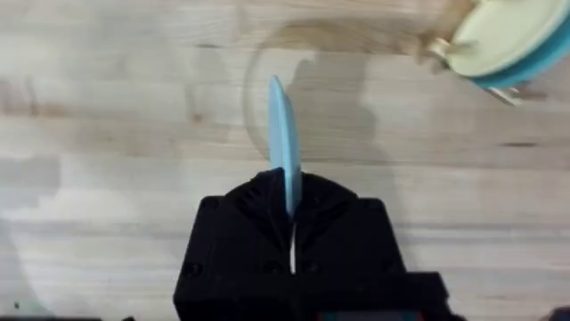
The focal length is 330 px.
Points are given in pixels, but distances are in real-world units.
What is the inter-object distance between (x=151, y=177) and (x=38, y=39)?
203mm

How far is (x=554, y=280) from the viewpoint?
46.5 cm

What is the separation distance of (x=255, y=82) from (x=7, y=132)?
0.314 meters

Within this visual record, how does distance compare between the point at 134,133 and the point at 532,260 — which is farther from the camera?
the point at 532,260

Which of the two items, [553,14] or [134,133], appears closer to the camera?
[553,14]

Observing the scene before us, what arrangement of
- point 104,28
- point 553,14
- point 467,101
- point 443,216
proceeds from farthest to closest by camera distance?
point 443,216, point 467,101, point 104,28, point 553,14

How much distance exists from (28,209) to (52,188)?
47 millimetres

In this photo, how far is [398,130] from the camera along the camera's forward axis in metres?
0.408

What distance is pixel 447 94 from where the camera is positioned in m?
0.397

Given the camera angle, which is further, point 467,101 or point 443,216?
point 443,216

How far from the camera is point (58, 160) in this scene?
1.354 ft

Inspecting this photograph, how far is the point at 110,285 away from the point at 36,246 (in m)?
0.112

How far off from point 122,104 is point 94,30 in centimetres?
8.7

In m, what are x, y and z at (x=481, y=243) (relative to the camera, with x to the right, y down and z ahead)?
(0.266, 0.122, 0.449)

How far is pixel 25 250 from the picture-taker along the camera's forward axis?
443mm

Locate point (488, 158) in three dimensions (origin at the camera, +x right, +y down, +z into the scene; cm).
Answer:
(25.7, 0.3, 41.8)

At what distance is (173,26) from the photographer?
1.229ft

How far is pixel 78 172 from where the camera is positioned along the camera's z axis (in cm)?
41.7

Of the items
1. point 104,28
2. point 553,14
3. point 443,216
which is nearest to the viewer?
point 553,14

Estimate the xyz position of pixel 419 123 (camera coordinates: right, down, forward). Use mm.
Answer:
(163, -40, 406)

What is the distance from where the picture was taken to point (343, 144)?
1.351 feet

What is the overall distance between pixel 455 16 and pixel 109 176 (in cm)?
46.4

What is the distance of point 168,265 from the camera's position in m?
0.452
